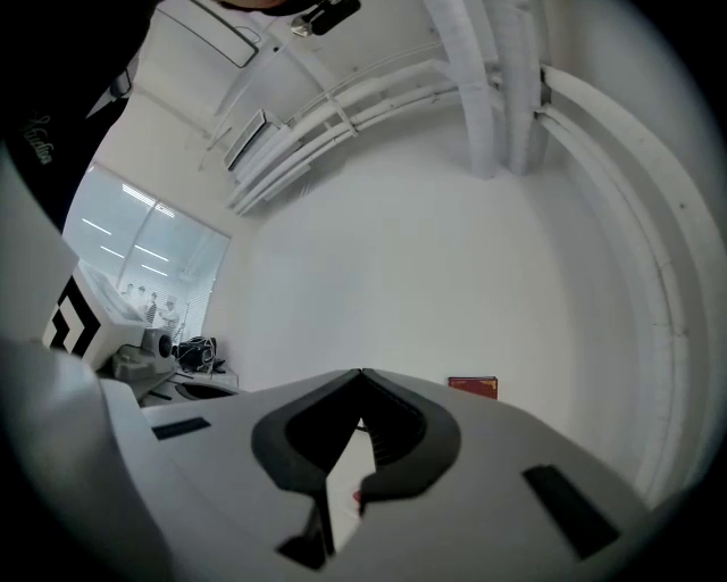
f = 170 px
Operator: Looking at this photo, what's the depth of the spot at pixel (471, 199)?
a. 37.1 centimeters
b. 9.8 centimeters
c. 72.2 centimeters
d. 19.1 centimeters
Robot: c
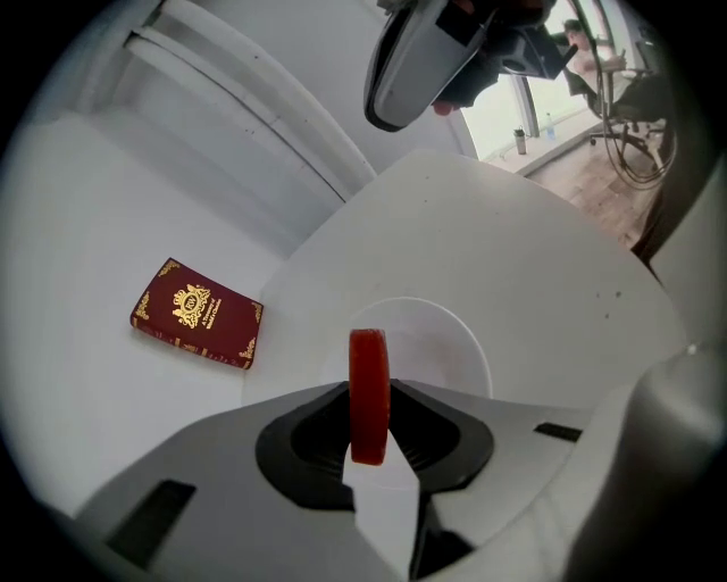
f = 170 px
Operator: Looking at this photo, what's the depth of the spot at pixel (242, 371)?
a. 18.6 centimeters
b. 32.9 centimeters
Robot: b
